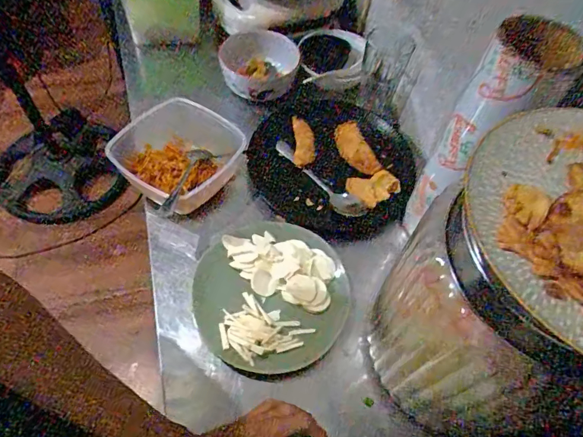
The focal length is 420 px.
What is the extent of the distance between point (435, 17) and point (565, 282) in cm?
48.5

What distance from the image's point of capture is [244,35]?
0.814m

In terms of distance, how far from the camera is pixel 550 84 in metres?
0.379

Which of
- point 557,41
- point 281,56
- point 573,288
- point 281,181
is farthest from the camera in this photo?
point 281,56

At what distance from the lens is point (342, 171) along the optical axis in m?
0.684

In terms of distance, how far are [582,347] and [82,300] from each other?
21.43 inches

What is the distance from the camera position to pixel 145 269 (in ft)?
1.914

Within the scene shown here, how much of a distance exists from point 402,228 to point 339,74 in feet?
1.016

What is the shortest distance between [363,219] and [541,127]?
335 millimetres

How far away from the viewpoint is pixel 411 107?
0.739 metres

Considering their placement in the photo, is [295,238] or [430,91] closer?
[295,238]

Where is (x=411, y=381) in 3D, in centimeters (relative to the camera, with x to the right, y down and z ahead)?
(12.9, 17.6, 45.0)

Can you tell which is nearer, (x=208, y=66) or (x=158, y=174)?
(x=158, y=174)

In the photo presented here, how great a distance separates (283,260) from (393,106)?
37.4 centimetres

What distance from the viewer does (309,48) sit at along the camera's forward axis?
0.850 m

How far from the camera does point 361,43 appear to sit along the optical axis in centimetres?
81.4

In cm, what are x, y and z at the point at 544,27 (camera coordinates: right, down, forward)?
(21.9, -16.6, 36.2)

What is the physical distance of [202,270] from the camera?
1.911 feet

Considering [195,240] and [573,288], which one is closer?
[573,288]

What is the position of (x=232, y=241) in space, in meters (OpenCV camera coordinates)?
(-0.083, 0.033, 0.589)

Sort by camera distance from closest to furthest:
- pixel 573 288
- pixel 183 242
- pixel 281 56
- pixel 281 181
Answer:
pixel 573 288 < pixel 183 242 < pixel 281 181 < pixel 281 56

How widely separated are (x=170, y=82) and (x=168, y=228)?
0.370 meters

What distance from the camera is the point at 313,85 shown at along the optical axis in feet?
2.446
